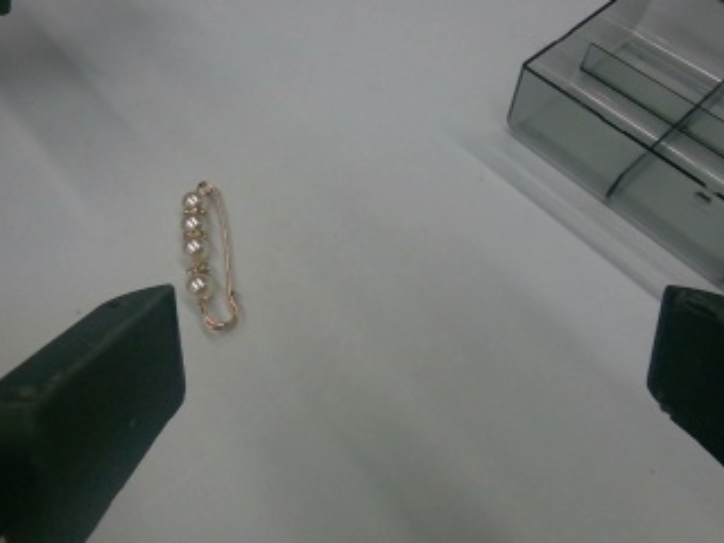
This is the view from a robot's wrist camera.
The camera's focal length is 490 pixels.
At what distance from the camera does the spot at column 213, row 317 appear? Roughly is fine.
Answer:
21cm
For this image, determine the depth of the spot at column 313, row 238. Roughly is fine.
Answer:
23cm
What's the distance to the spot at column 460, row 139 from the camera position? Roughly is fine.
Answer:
25cm
